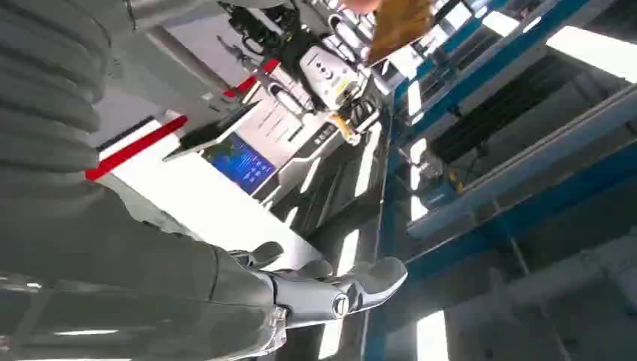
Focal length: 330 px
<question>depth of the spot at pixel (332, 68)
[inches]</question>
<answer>79.2 inches.</answer>
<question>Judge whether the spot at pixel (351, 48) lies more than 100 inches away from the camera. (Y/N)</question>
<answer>N.</answer>
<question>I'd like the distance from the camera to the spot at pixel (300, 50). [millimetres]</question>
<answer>2040 millimetres.</answer>
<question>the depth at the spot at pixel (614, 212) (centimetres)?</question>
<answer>171.9 centimetres.</answer>
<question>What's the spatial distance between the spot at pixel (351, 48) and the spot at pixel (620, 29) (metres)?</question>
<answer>2.213 metres.</answer>
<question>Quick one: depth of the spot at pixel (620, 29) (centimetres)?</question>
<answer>253.8 centimetres.</answer>
